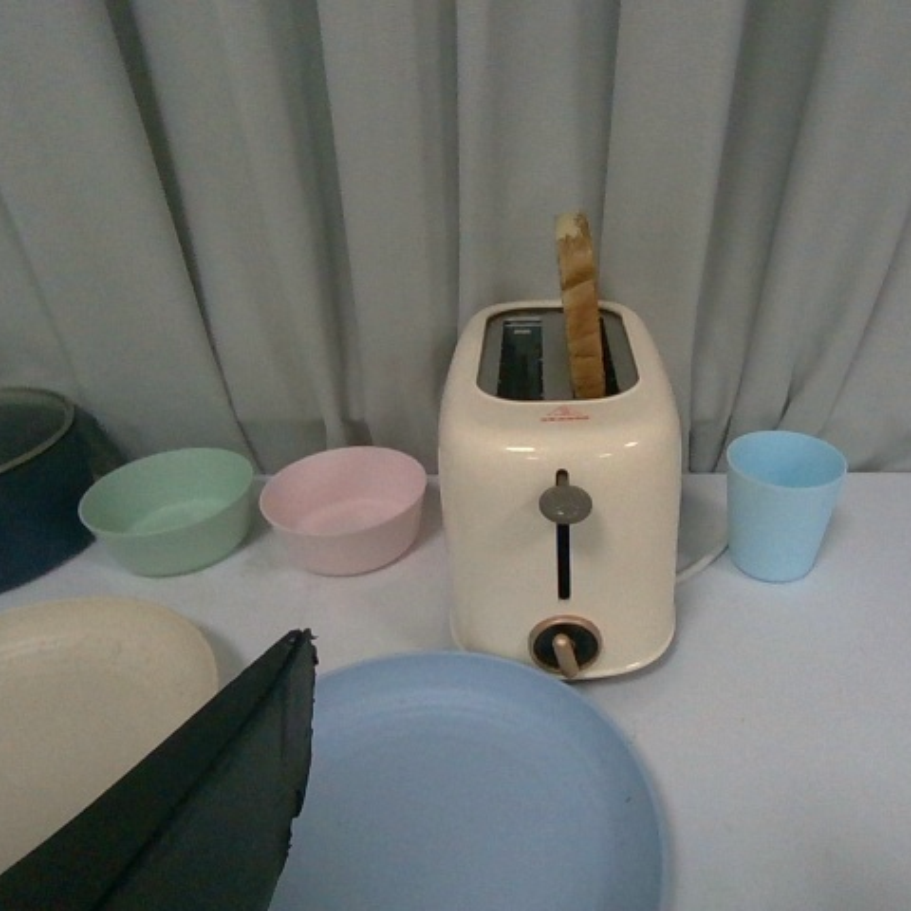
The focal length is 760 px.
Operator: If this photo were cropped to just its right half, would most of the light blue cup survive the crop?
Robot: yes
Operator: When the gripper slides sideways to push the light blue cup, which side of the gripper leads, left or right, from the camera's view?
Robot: right
